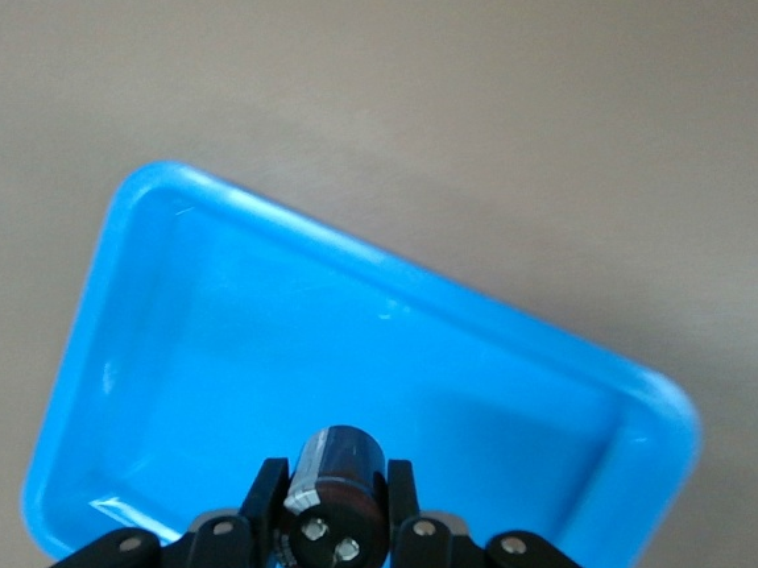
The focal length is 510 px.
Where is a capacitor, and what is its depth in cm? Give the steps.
Pixel: (334, 505)
Opposite edges: (281, 510), (386, 510)
Size in the image = 386 − 281 = 105 px
Physical size ≈ 2.6 cm
Depth = focal length × physical size / size in the image = 510 × 2.6 / 105 = 12.6 cm
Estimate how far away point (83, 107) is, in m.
0.315
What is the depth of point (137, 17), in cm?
30.2
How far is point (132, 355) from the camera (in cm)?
32.7
